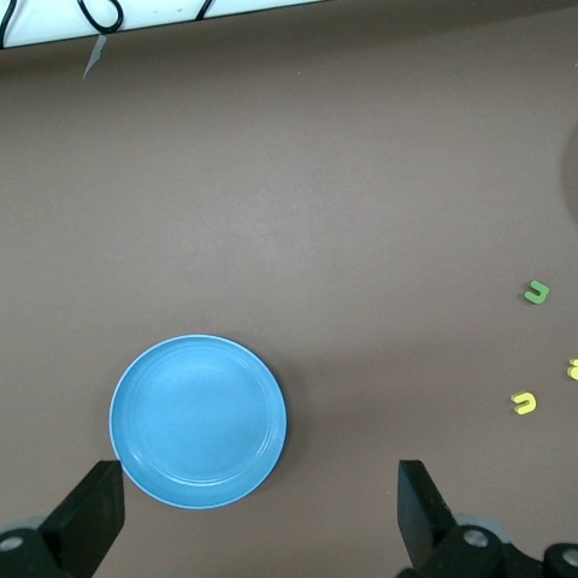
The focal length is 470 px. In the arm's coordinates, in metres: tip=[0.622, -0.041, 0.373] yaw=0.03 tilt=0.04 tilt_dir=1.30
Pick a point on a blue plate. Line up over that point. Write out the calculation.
Blue plate: pixel (196, 423)
Going straight down, the gripper lands at: (279, 332)
Offset right in the picture ≈ -0.097 m
Offset up in the picture ≈ -0.103 m
Picture right, in the arm's axes = (cos(yaw), sin(yaw)) = (cos(0.03), sin(0.03)) = (1.000, 0.030)
Picture up, in the arm's axes = (-sin(yaw), cos(yaw)) = (-0.030, 1.000)
Move = offset right * picture right + offset up * picture up = -0.097 * (1.000, 0.030) + (-0.103) * (-0.030, 1.000) = (-0.094, -0.106) m
Goal = tip + move = (0.622, -0.041) + (-0.094, -0.106) = (0.528, -0.147) m
Length of the move = sqrt((-0.094)^2 + (-0.106)^2) = 0.142 m
Already lined up (within 0.02 m)? 0.142 >= 0.02, so no
